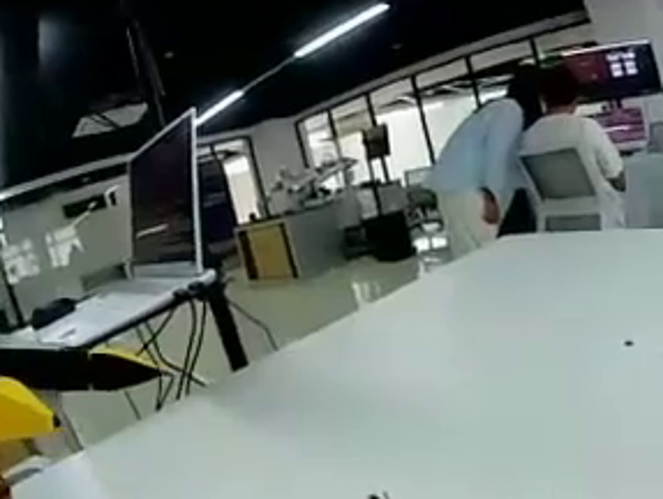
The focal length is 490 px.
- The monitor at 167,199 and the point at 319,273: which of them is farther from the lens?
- the point at 319,273
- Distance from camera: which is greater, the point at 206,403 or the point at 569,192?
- the point at 569,192
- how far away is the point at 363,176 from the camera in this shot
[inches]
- 226.3 inches
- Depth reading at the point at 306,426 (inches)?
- 19.6 inches
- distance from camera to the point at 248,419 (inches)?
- 21.6 inches
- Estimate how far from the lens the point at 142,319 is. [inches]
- 24.0 inches
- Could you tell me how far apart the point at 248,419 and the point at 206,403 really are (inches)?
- 4.4 inches
